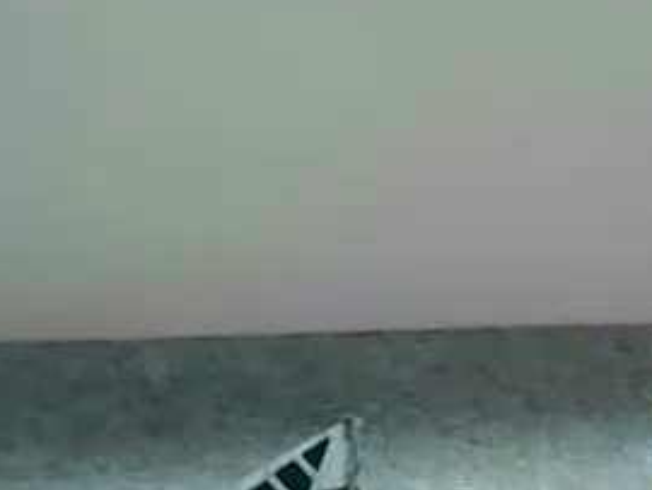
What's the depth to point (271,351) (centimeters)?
51.9
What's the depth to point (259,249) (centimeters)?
51.1
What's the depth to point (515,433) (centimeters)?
48.5
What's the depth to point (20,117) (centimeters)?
45.1
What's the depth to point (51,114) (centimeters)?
45.4
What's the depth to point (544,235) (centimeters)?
55.9
